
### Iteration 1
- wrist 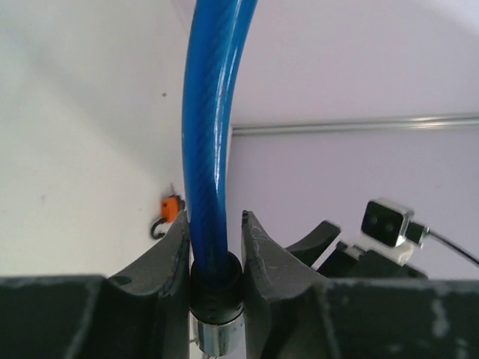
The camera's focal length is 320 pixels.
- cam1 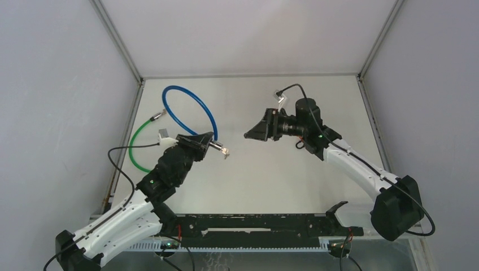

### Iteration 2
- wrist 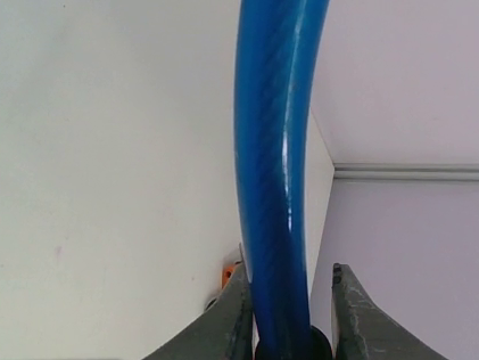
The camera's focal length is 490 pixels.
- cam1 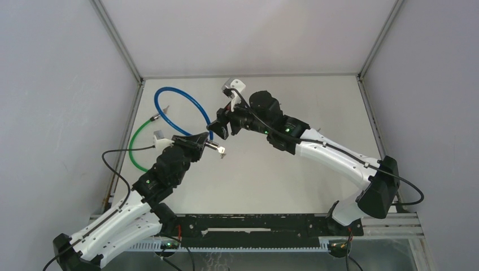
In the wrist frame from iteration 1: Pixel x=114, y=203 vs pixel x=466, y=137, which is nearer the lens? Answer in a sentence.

Pixel x=114, y=203 sits closer.

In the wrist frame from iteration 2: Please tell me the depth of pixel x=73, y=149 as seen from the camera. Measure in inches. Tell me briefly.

14.9 in from the camera.

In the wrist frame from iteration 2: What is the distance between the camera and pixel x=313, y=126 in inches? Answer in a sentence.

That's 35.0 in.

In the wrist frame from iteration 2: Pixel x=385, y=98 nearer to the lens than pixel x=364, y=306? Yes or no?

No.

